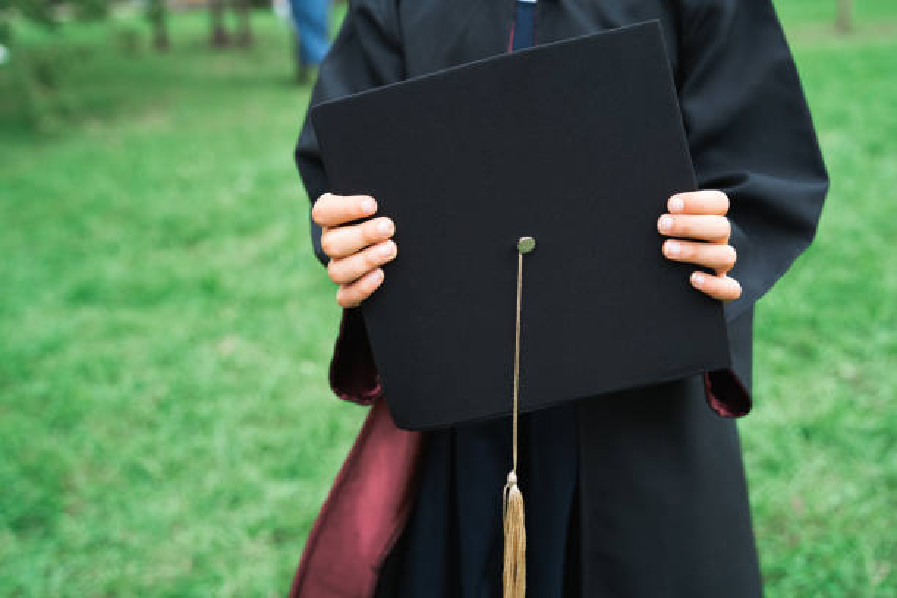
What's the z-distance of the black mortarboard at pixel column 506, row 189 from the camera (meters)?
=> It's 0.738 meters away.
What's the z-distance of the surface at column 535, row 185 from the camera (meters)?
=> It's 0.737 meters away.
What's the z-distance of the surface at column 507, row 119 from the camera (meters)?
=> It's 0.726 meters away.
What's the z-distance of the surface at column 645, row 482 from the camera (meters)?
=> It's 0.835 meters away.
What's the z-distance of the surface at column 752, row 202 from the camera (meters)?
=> It's 0.773 meters away.
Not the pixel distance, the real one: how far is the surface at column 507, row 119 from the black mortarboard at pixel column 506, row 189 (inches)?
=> I get 1.8 inches.
